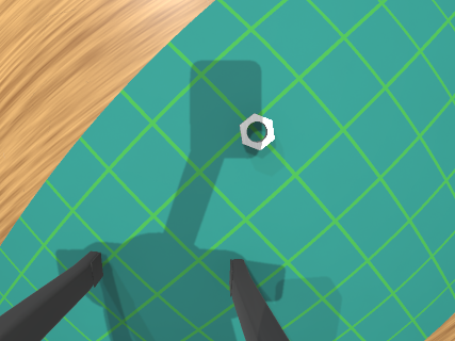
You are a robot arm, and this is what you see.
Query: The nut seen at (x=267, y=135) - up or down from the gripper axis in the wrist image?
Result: up
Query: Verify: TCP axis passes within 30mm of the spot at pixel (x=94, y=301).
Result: nope
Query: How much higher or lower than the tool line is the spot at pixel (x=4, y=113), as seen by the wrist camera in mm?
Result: 94mm up
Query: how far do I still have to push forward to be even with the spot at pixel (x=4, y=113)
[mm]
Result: roughly 9mm
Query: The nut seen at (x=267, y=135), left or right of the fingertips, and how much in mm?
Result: 55mm right
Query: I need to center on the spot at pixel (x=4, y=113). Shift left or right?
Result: left
